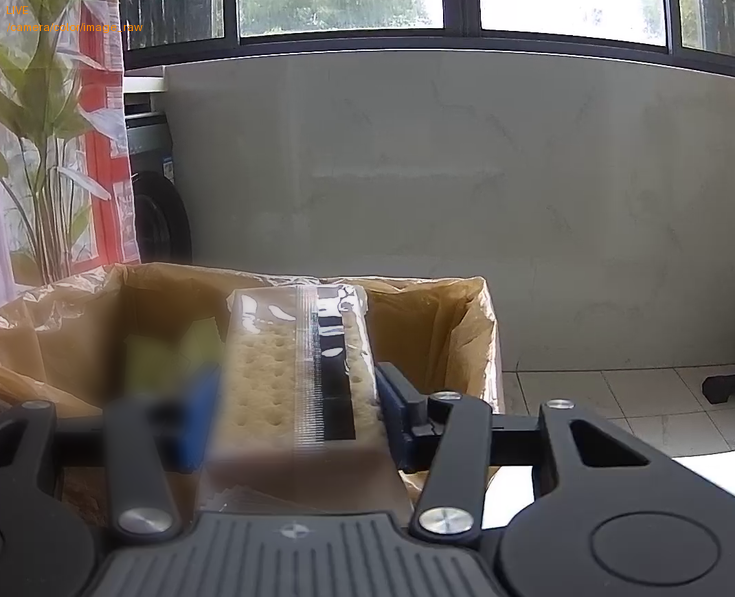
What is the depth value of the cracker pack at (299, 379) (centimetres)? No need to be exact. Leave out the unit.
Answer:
12
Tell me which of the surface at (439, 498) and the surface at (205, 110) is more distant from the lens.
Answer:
surface at (205, 110)
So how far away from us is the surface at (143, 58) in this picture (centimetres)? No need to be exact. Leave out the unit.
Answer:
143
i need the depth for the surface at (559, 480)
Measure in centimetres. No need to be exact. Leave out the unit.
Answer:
7
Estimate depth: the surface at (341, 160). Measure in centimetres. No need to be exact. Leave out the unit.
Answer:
143
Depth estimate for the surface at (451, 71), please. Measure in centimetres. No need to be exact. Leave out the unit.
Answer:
130
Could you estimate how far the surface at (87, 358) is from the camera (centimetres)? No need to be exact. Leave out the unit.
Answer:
34
